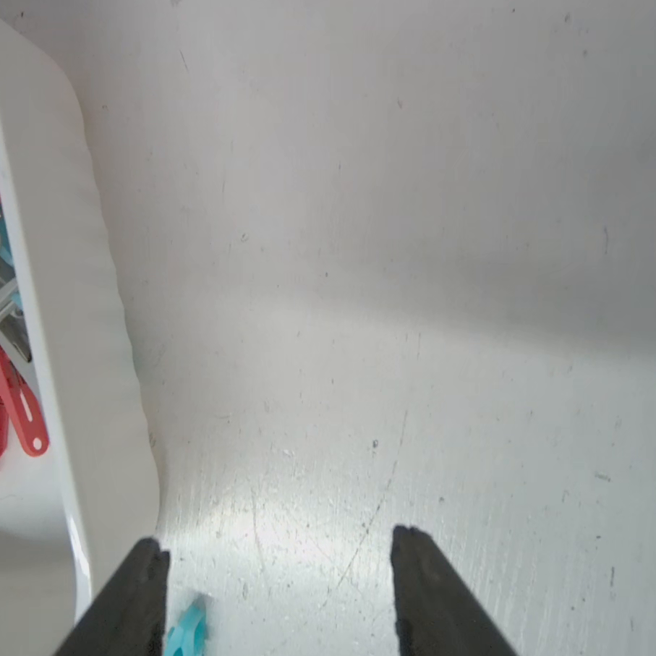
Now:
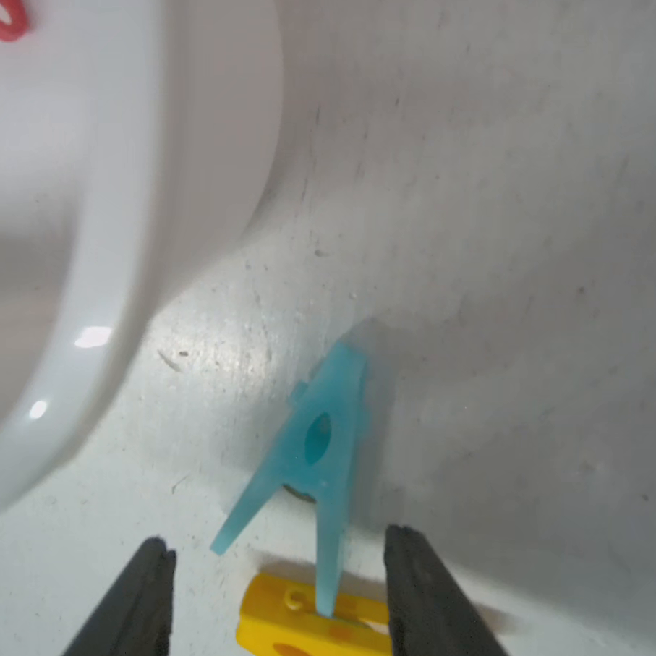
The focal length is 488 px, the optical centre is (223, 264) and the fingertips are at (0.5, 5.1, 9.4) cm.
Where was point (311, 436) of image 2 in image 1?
out of view
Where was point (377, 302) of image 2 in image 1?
[207, 586]
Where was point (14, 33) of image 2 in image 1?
[40, 452]
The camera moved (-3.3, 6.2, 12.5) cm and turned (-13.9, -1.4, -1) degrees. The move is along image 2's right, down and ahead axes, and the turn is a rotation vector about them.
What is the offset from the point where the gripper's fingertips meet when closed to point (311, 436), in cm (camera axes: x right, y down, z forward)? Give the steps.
Match in image 1: out of view, so can't triangulate
Depth: about 9.3 cm
Right of the camera: about 1.7 cm
Down from the camera: about 3.1 cm
Offset = (right, down, depth) - fingertips = (1.7, 3.1, 9.3) - (0.5, 5.1, 9.4) = (1.2, -2.0, -0.1) cm
Between the fingers? no
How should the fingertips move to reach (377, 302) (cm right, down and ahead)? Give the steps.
Match in image 1: (207, 586)
Lens distortion: small
Corrected for the turn = (207, 586) rotated by (13.9, 1.4, 1) degrees = (216, 437)
Shift in x = 216 - 377 = -161 px
Pixels from centre = 216 - 223 = -7 px
Depth = (focal length * move right - pixels from centre * move ahead) / shift = (488 * (-3.3) - (-7) * 12.5) / (-161) = (-1610.4 - (-87.5)) / (-161) = -1522.9 / (-161) = 9.5 cm
Right of the camera = (x - centre x) * depth / focal length = (377 - 223) * 9.5 / 488 = 3.0 cm
Down from the camera = (y - centre y) * depth / focal length = (302 - 264) * 9.5 / 488 = 0.7 cm
Offset = (right, down, depth) - fingertips = (3.0, 0.7, 9.5) - (0.5, 5.1, 9.4) = (2.5, -4.4, 0.1) cm
Between the fingers? no
